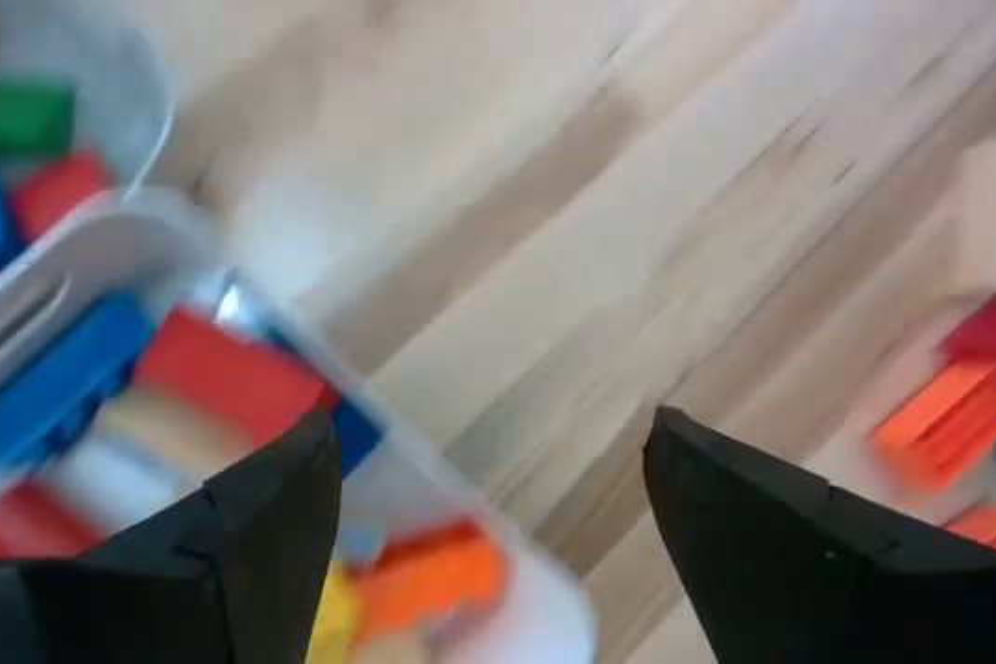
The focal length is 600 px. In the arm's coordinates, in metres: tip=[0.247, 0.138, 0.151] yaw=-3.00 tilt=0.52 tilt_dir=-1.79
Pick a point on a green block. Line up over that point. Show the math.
Green block: pixel (10, 119)
Spot straight below the gripper: (394, 426)
Gap right in the image ≈ -0.137 m
Gap up in the image ≈ 0.104 m
Image right, in the arm's axes = (cos(yaw), sin(yaw)) = (cos(-3.00), sin(-3.00)) = (-0.990, -0.141)
Image up, in the arm's axes = (-sin(yaw), cos(yaw)) = (0.141, -0.990)
Move = gap right × image right + gap up × image up = -0.137 × (-0.990, -0.141) + 0.104 × (0.141, -0.990) = (0.150, -0.084) m
New position = tip + move = (0.247, 0.138) + (0.150, -0.084) = (0.397, 0.054) m
Distance to move = √(0.150² + (-0.084)²) = 0.172 m
Lined up to begin with (within 0.02 m)? 0.172 ≥ 0.02, so no
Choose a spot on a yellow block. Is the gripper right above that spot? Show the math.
Yellow block: pixel (339, 618)
Spot straight below the gripper: (394, 426)
Gap right in the image ≈ -0.022 m
Gap up in the image ≈ -0.064 m
Image right, in the arm's axes = (cos(yaw), sin(yaw)) = (cos(-3.00), sin(-3.00)) = (-0.990, -0.141)
Image up, in the arm's axes = (-sin(yaw), cos(yaw)) = (0.141, -0.990)
Move = gap right × image right + gap up × image up = -0.022 × (-0.990, -0.141) + (-0.064) × (0.141, -0.990) = (0.013, 0.066) m
New position = tip + move = (0.247, 0.138) + (0.013, 0.066) = (0.260, 0.204) m
Distance to move = √(0.013² + 0.066²) = 0.067 m
Lined up (within 0.02 m)? 0.067 ≥ 0.02, so no
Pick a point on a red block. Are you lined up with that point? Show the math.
Red block: pixel (242, 380)
Spot straight below the gripper: (394, 426)
Gap right in the image ≈ -0.055 m
Gap up in the image ≈ 0.016 m
Image right, in the arm's axes = (cos(yaw), sin(yaw)) = (cos(-3.00), sin(-3.00)) = (-0.990, -0.141)
Image up, in the arm's axes = (-sin(yaw), cos(yaw)) = (0.141, -0.990)
Move = gap right × image right + gap up × image up = -0.055 × (-0.990, -0.141) + 0.016 × (0.141, -0.990) = (0.057, -0.008) m
New position = tip + move = (0.247, 0.138) + (0.057, -0.008) = (0.304, 0.130) m
Distance to move = √(0.057² + (-0.008)²) = 0.058 m
Lined up (within 0.02 m)? 0.058 ≥ 0.02, so no
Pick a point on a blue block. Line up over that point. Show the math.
Blue block: pixel (30, 422)
Spot straight below the gripper: (394, 426)
Gap right in the image ≈ -0.121 m
Gap up in the image ≈ 0.002 m
Image right, in the arm's axes = (cos(yaw), sin(yaw)) = (cos(-3.00), sin(-3.00)) = (-0.990, -0.141)
Image up, in the arm's axes = (-sin(yaw), cos(yaw)) = (0.141, -0.990)
Move = gap right × image right + gap up × image up = -0.121 × (-0.990, -0.141) + 0.002 × (0.141, -0.990) = (0.120, 0.015) m
New position = tip + move = (0.247, 0.138) + (0.120, 0.015) = (0.367, 0.153) m
Distance to move = √(0.120² + 0.015²) = 0.121 m
Lined up to begin with (within 0.02 m)? 0.121 ≥ 0.02, so no
